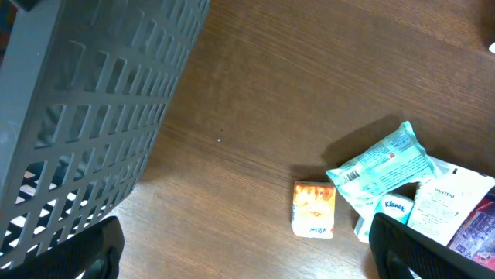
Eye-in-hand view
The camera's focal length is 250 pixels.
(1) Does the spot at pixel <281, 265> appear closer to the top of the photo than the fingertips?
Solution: No.
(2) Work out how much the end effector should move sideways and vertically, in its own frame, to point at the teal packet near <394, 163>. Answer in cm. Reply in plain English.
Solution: Aligning the claw with the teal packet near <394, 163> in the end effector's frame takes 18.6 centimeters to the right and 9.4 centimeters down.
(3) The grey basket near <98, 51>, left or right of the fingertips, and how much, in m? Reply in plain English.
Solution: Laterally, the grey basket near <98, 51> lies away from the gripper tips by 0.095 meters to the left.
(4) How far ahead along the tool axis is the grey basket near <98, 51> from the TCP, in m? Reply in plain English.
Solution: To be level with the grey basket near <98, 51>, the gripper must still advance 0.096 meters.
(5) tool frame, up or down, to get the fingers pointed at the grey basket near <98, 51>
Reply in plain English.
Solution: To aim directly at the grey basket near <98, 51>, the end effector must shift, in its own frame, up.
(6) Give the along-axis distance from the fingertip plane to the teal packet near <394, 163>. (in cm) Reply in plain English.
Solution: The axial distance from the jaws to the teal packet near <394, 163> is 20.2 centimeters.
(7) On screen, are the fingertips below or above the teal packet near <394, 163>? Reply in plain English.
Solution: In the camera image, the fingertips are below the teal packet near <394, 163>.
